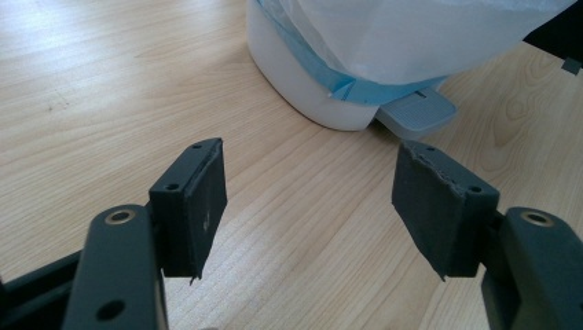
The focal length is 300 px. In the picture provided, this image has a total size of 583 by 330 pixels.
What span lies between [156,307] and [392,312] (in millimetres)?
154

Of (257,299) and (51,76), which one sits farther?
(51,76)

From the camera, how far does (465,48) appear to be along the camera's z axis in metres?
0.166

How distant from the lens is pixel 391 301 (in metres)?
0.171

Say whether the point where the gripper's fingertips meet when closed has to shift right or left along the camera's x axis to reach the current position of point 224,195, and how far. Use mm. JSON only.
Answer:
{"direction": "left", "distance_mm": 31}

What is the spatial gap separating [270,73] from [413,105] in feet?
0.414

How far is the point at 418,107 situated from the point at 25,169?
280mm

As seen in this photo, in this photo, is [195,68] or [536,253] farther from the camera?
[195,68]

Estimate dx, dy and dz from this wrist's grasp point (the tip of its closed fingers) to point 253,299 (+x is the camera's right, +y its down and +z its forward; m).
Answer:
(-0.025, 0.077, 0.052)

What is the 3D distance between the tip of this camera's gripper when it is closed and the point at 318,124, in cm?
15.2

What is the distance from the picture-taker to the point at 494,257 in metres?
0.072

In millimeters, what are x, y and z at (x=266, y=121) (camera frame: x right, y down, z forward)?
(-21, -36, 247)

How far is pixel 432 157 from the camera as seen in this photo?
9.3cm

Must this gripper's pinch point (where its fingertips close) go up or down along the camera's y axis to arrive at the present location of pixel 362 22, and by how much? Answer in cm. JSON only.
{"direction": "up", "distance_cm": 7.0}

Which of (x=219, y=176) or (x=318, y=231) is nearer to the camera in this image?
(x=219, y=176)

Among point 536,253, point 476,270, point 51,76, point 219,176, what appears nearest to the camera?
point 536,253

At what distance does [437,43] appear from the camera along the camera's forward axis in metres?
0.162

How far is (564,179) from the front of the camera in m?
0.265

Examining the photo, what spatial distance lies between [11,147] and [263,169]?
0.537ft

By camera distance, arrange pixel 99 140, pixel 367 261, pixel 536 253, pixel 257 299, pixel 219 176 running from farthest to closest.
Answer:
pixel 99 140 > pixel 367 261 > pixel 257 299 > pixel 219 176 > pixel 536 253

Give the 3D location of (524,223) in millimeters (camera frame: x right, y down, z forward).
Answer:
(52, 13, 66)

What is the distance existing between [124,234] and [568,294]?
0.279ft

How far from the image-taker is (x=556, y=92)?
0.365 metres

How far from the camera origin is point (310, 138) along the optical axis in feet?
0.799

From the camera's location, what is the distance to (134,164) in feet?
0.657

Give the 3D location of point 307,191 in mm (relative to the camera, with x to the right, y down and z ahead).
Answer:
(11, 19, 210)

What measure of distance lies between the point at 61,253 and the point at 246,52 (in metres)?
0.233
